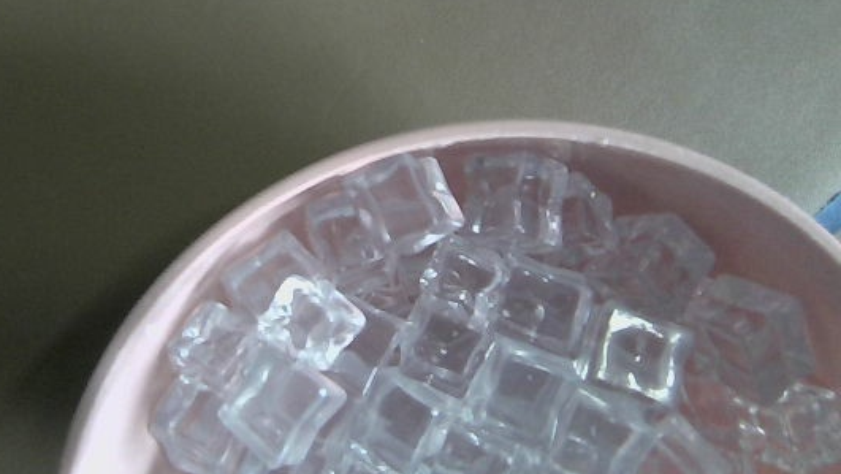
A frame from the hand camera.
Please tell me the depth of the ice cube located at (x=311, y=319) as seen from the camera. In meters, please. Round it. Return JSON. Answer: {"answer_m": 0.19}
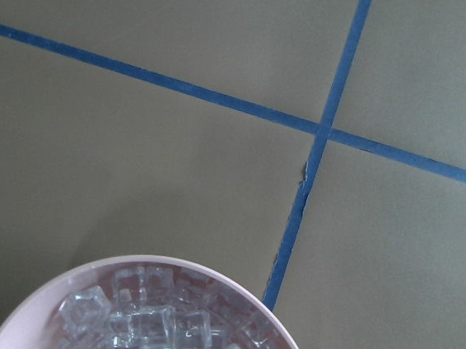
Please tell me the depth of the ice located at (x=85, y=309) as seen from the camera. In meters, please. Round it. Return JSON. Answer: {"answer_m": 0.25}
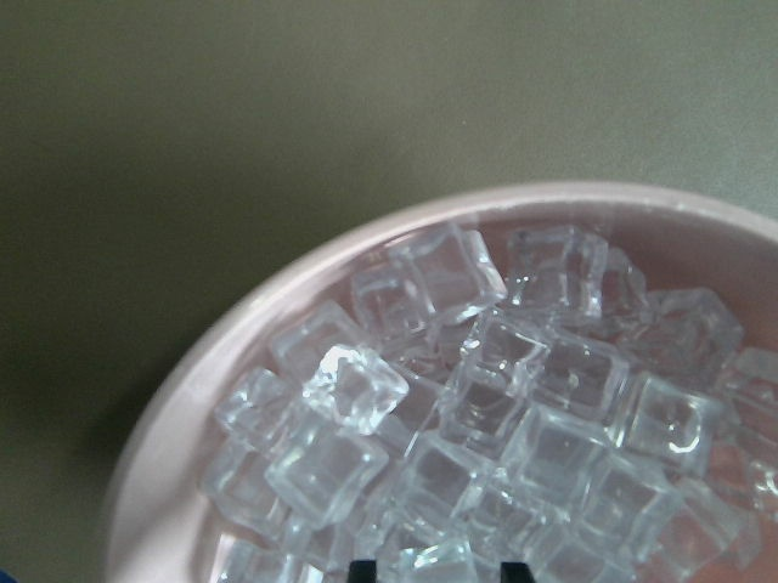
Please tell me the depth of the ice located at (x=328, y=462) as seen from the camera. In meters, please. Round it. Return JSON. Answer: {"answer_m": 0.15}
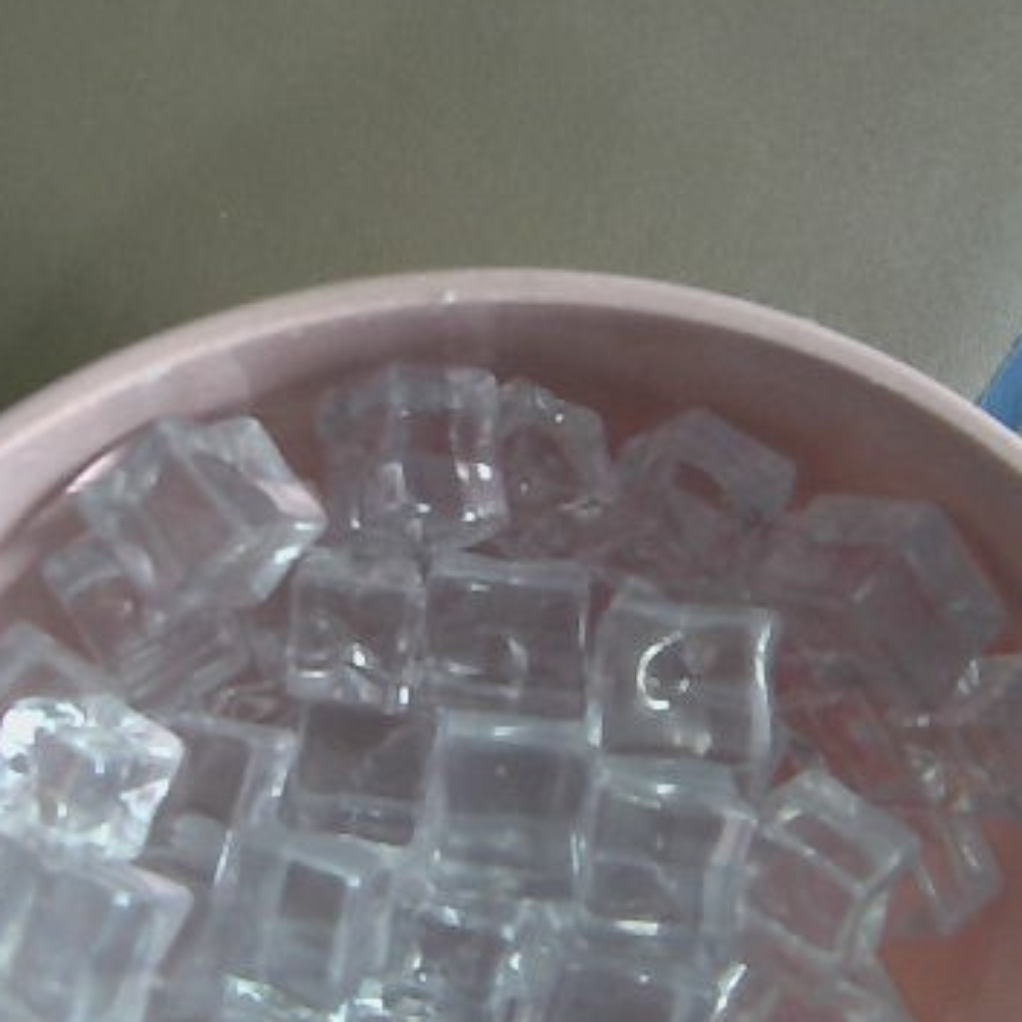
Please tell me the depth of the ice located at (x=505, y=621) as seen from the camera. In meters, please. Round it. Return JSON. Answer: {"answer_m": 0.19}
